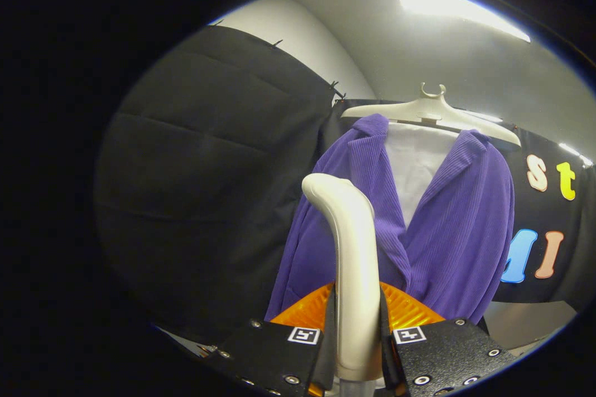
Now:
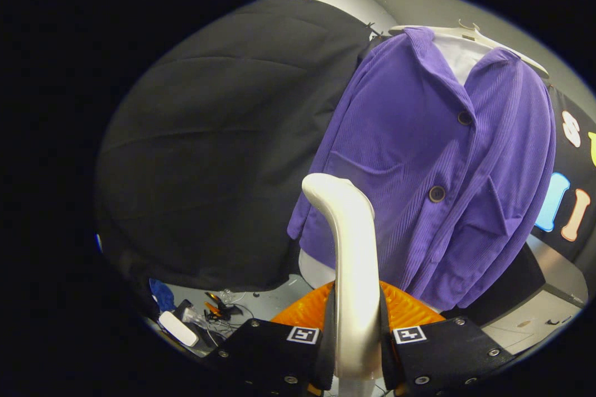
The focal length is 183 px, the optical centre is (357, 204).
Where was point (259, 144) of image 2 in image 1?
[226, 234]
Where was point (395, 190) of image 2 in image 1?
hidden
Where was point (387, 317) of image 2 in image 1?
on the gripper
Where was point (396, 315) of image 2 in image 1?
on the gripper
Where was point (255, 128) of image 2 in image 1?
[221, 218]
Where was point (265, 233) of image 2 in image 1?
[242, 313]
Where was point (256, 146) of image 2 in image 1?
[224, 236]
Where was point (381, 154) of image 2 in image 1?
hidden
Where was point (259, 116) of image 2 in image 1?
[224, 206]
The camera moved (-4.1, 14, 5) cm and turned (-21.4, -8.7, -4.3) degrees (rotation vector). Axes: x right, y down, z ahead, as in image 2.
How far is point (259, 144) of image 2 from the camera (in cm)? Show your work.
Match in image 1: (226, 234)
Lens distortion: too large to triangulate
Depth by eye: about 62.4 cm
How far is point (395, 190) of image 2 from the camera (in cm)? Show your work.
Match in image 1: hidden, so can't triangulate
Depth by eye: about 23.7 cm
